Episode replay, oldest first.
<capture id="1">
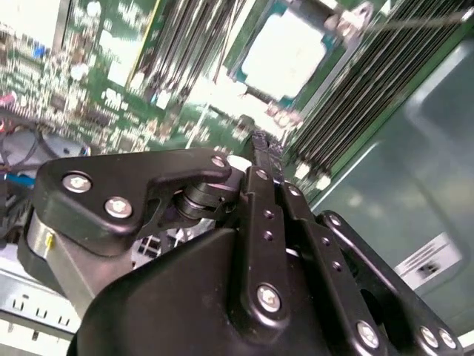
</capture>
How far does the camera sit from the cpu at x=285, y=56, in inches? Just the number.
7.4

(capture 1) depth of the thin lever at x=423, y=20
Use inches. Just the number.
7.0

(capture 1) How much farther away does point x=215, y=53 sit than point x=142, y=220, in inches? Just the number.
4.9

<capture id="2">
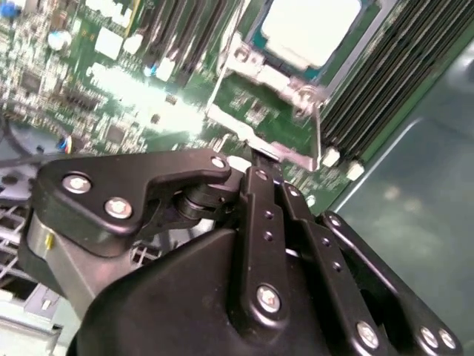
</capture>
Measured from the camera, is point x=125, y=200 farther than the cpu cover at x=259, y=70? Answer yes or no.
no

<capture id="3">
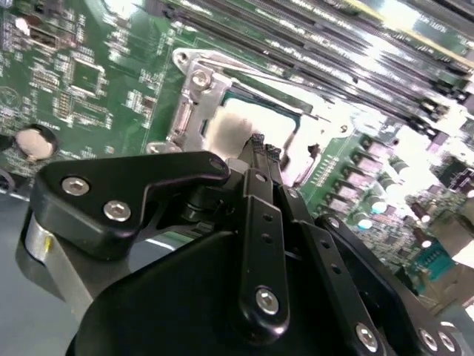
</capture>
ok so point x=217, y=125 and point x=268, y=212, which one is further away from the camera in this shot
point x=217, y=125

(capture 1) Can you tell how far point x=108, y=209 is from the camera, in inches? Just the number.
2.7

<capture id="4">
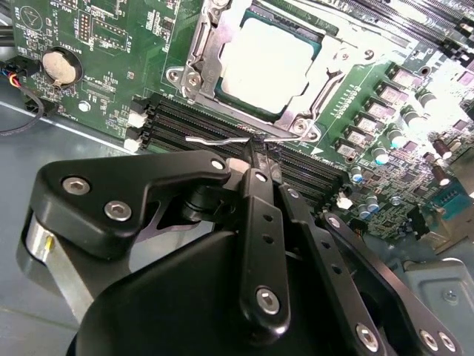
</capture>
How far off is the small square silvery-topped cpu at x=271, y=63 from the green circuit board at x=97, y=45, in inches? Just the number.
4.0

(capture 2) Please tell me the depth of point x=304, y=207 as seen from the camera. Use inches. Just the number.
4.7

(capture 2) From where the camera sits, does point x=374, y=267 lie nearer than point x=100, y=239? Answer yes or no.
no

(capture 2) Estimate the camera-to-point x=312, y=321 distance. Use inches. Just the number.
2.8

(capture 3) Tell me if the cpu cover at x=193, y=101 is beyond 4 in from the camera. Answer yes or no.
yes

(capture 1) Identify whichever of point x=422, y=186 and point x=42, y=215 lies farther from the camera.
point x=422, y=186

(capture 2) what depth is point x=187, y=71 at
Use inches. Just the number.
7.0

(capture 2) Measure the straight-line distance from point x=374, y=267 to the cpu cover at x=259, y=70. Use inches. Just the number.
4.9

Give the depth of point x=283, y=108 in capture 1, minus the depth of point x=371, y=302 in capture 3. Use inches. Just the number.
4.5

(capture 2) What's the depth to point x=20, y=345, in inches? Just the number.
6.9

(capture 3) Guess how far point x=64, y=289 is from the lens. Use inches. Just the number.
2.7

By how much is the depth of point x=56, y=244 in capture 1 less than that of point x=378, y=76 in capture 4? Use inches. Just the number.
3.6

